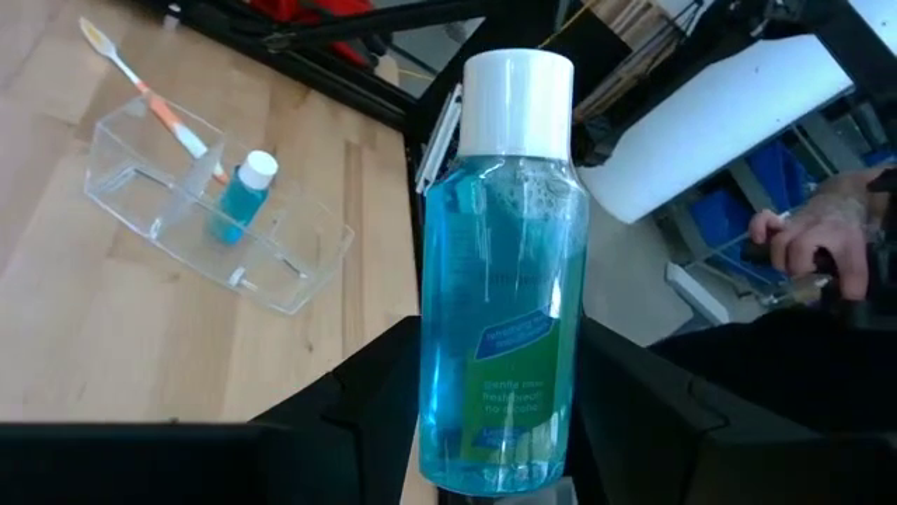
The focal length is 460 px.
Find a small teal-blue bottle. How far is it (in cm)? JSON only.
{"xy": [506, 226], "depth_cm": 8.9}
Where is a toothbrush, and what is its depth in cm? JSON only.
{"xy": [191, 142], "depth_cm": 42.4}
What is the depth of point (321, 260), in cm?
45.2
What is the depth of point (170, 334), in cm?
32.9
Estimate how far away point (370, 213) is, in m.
0.531
